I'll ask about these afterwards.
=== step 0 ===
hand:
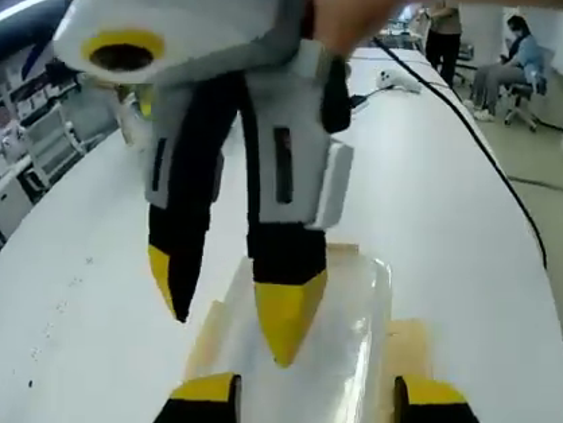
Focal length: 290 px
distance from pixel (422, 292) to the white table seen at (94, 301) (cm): 38.6
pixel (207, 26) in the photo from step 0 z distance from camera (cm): 6.6
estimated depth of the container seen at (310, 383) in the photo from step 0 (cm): 18.8
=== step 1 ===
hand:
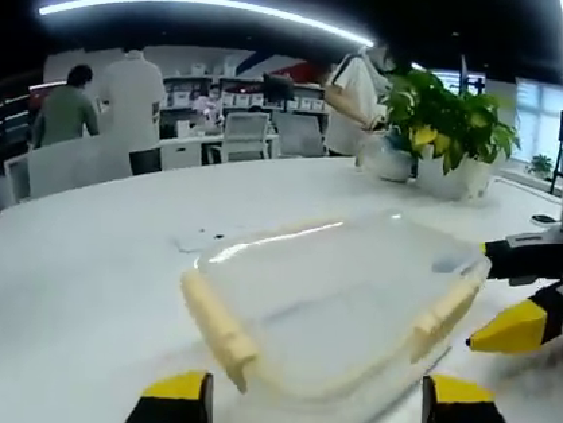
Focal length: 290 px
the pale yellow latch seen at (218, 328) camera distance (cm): 9.4
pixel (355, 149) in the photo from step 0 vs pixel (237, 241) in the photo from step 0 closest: pixel (237, 241) in the photo from step 0
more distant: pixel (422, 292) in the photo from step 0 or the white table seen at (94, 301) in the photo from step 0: white table seen at (94, 301) in the photo from step 0
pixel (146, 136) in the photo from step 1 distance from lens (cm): 208.5
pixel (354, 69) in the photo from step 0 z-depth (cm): 92.3
